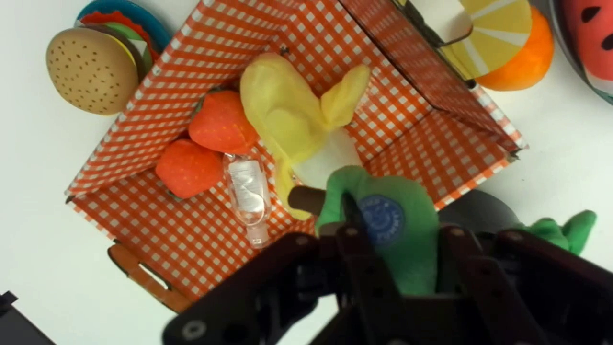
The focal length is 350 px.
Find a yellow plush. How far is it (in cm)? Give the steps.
Position in the image: (282, 110)
Opposite edges: (241, 74), (327, 137)
Span in the image = sqrt((327 - 241)^2 + (137 - 74)^2) = 107 px
Actual span ≈ 7.7 cm
Depth = focal length * actual span / span in the image = 350 * 7.7 / 107 = 25.2 cm
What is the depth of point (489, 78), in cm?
23.3
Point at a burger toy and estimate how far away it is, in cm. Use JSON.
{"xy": [93, 70], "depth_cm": 25.1}
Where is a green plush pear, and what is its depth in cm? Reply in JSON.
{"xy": [416, 215], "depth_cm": 14.2}
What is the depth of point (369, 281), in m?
0.093
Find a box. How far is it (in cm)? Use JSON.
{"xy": [407, 148], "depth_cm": 27.4}
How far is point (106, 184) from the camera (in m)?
0.286
